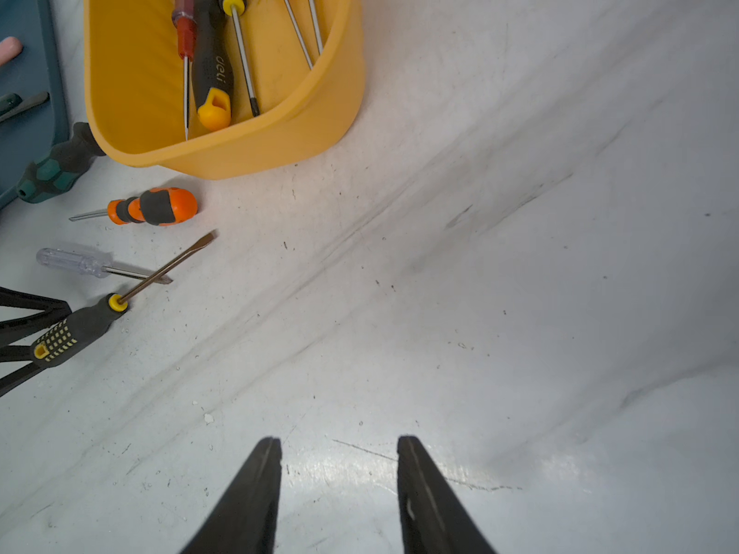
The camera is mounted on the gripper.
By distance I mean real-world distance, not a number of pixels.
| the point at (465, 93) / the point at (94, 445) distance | 15 in. |
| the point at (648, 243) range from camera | 6 in. |
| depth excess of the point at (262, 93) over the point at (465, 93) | 1 in. |
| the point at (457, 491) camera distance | 7 in. |
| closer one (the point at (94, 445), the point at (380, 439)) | The point at (380, 439). |
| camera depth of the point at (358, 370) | 7 in. |
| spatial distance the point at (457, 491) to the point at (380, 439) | 2 in. |
